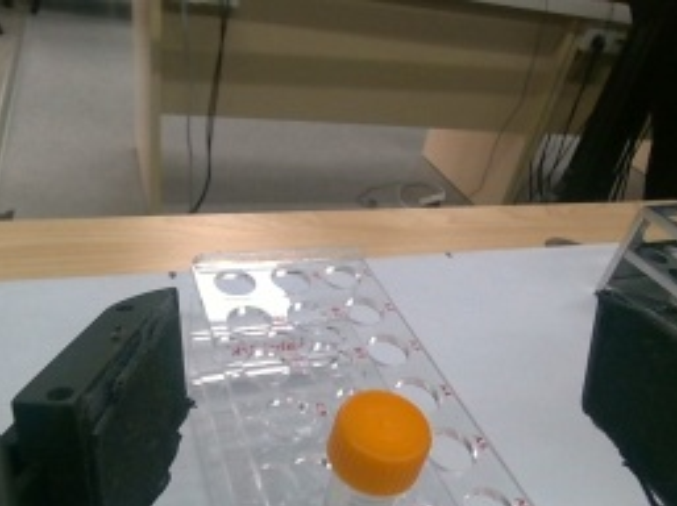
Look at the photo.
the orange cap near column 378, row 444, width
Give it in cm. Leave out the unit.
2.0
